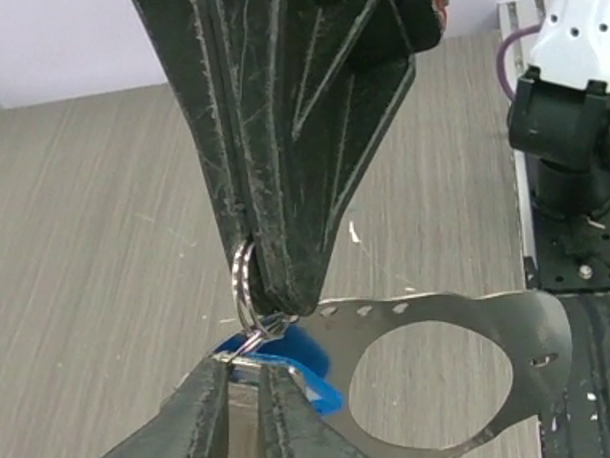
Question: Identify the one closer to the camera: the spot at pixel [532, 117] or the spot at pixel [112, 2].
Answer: The spot at pixel [532, 117]

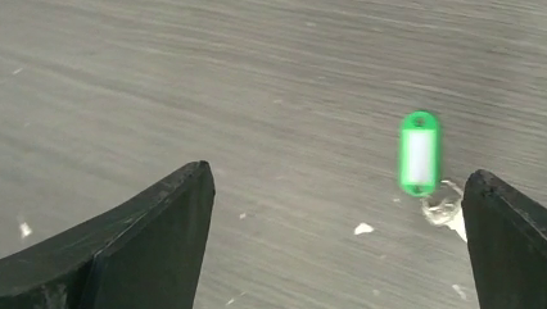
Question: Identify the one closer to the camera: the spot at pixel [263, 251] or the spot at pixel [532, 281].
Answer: The spot at pixel [532, 281]

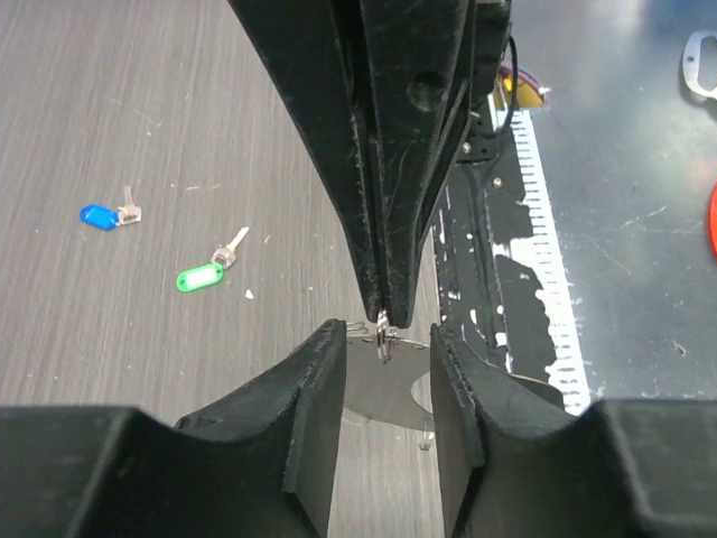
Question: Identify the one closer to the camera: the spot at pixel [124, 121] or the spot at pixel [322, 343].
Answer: The spot at pixel [322, 343]

